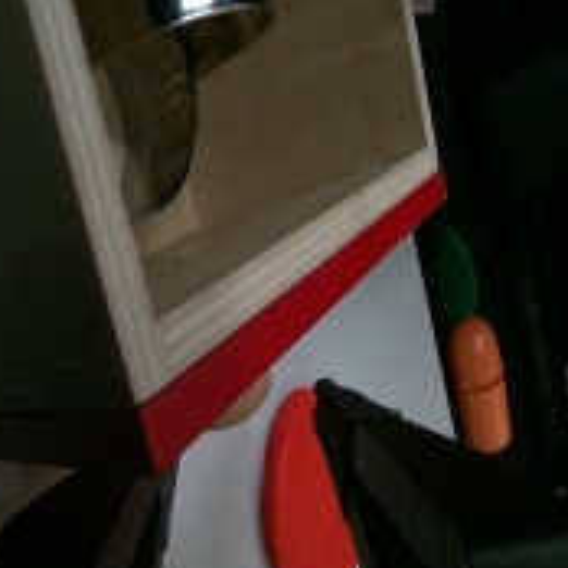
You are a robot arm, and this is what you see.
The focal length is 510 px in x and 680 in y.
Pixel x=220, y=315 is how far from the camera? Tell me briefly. It's about 2.5 in away.
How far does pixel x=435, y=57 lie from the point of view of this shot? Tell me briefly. The camera is 16.0 in from pixel x=435, y=57.
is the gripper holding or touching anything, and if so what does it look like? maybe a flat red piece
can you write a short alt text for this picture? a tilted wooden box with a red-painted edge above a white surface, with a red piece and an orange carrot-like toy nearby.
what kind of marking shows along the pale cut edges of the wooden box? they have thin lengthwise stripes, like the layers in plywood.
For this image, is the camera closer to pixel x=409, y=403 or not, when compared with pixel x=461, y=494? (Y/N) N
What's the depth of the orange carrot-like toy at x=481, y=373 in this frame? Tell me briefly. Its depth is about 13.5 in.
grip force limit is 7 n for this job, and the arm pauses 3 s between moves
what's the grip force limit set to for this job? the grip force limit is 7 n.
